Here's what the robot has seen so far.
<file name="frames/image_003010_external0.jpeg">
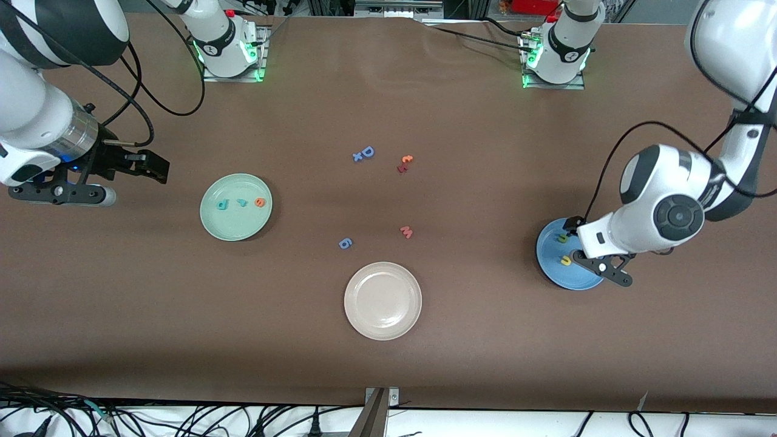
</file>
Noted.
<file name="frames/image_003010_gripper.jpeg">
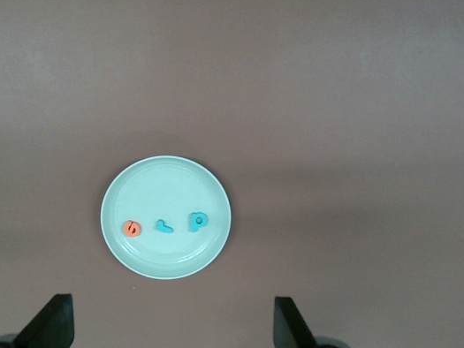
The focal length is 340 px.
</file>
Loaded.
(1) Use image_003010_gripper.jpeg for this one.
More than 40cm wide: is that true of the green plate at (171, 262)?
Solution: no
